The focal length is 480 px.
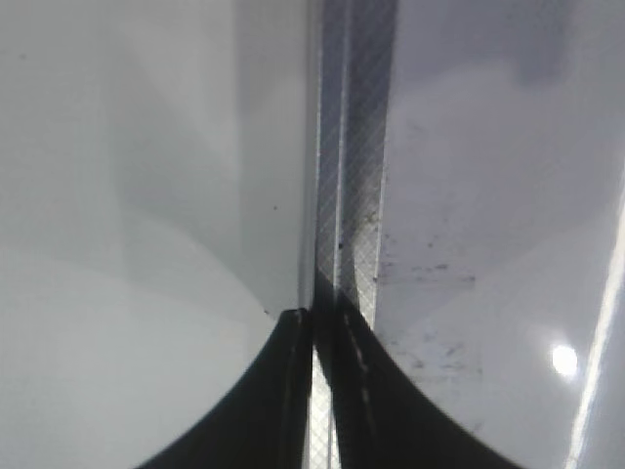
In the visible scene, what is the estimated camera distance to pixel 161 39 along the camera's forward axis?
10.4cm

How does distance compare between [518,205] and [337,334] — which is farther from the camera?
[518,205]

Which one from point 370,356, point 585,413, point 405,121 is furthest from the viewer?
point 585,413

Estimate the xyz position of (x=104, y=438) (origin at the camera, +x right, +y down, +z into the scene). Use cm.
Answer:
(-5.9, 6.2, 13.7)

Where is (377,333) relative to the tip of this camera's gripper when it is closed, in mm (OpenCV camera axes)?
(16, 0, 11)

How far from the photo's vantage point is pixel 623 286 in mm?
139

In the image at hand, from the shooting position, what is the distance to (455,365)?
0.456 feet

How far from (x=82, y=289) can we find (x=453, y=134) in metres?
0.099

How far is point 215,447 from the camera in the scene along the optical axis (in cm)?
6.5

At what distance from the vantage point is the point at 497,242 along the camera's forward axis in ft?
0.418

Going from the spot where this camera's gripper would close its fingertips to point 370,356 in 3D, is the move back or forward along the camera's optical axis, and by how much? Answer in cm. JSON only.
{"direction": "back", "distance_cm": 2.8}

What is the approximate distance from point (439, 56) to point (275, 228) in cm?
5.6

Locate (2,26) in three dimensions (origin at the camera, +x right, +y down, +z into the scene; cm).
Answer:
(-6.3, -3.9, 9.9)

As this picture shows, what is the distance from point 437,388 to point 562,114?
82mm

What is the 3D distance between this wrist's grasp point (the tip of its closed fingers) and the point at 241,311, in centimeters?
2.4

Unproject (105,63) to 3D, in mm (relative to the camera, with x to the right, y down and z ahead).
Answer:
(-44, -33, 104)

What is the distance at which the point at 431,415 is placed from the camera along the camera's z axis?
7.4cm

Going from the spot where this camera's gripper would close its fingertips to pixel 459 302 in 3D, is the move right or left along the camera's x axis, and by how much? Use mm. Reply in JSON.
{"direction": "right", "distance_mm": 38}

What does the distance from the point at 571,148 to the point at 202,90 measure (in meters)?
0.091

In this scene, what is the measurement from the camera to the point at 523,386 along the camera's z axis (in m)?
0.146

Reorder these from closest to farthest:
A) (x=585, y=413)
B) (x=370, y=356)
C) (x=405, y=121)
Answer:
1. (x=370, y=356)
2. (x=405, y=121)
3. (x=585, y=413)

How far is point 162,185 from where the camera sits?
115 millimetres

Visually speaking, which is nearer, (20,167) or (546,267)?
(20,167)

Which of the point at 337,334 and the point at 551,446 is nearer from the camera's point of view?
the point at 337,334

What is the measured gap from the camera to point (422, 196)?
12.0 centimetres

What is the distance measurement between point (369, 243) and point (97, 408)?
0.088 metres

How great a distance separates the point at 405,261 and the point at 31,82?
0.096 metres
